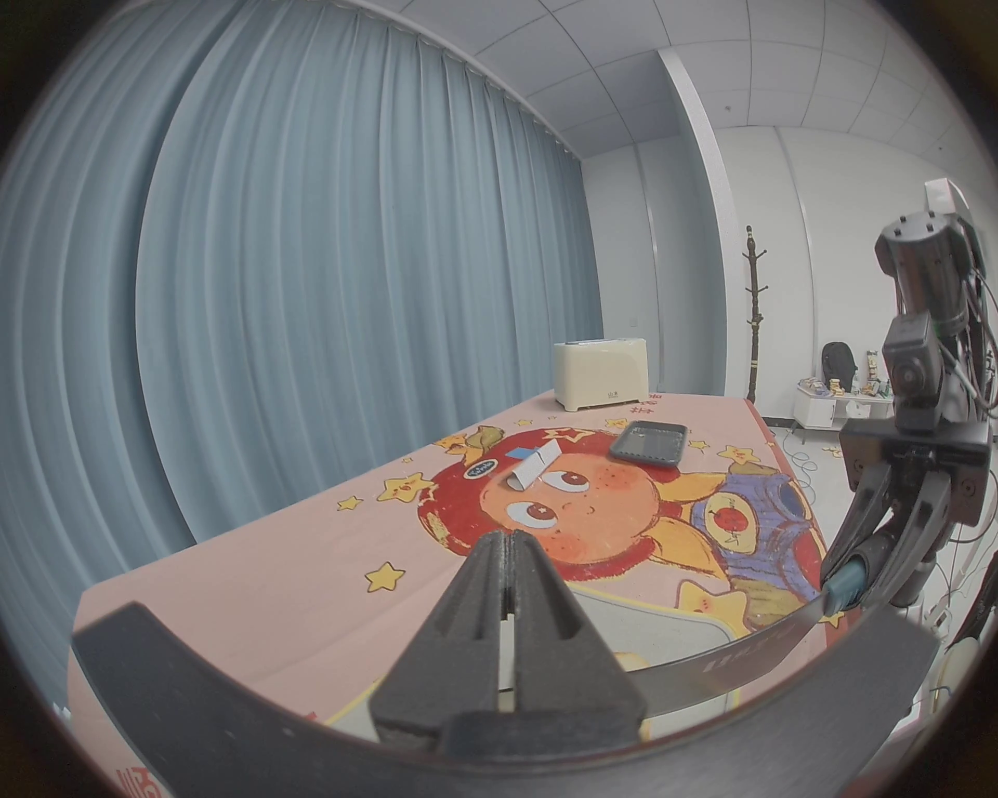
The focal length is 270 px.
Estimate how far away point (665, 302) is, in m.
2.290
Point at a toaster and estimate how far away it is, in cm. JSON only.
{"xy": [594, 372], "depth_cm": 60.1}
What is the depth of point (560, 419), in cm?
58.3
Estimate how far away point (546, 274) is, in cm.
180.2
